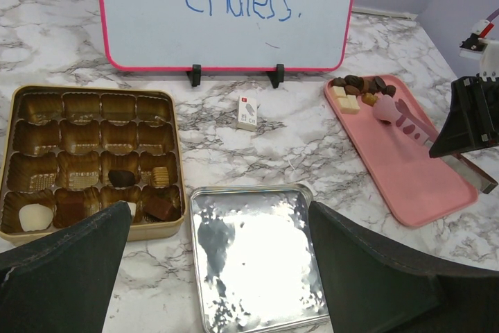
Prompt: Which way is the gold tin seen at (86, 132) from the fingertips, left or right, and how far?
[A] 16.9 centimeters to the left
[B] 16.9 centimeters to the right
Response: A

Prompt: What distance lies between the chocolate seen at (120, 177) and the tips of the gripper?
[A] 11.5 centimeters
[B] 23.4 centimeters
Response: B

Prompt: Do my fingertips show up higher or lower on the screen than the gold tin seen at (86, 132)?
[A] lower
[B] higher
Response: A

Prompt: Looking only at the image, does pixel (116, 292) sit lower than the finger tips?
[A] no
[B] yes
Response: B

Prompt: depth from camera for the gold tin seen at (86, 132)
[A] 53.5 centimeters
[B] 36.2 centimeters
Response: B

